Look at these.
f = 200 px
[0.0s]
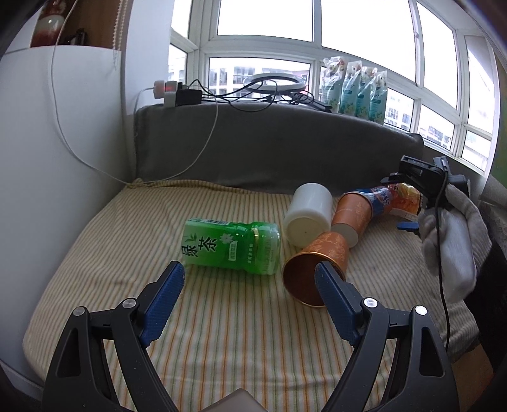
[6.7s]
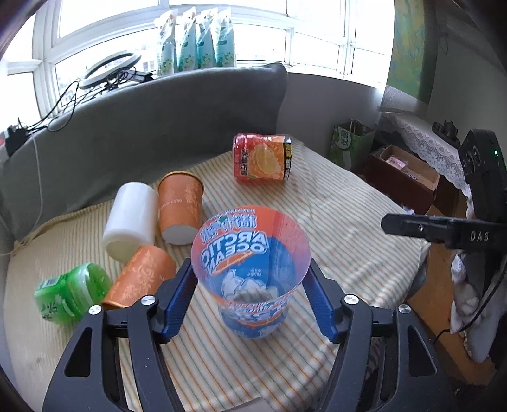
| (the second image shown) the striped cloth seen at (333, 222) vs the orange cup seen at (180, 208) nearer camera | The orange cup. |
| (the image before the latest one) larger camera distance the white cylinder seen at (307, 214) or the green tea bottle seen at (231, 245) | The white cylinder. |
